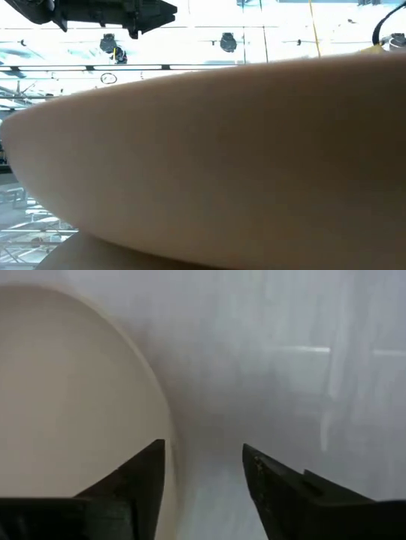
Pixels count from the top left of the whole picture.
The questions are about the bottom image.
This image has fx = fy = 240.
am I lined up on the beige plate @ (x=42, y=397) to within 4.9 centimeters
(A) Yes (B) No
(B) No
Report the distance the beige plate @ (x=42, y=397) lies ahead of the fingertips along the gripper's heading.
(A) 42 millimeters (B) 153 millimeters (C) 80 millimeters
(C) 80 millimeters
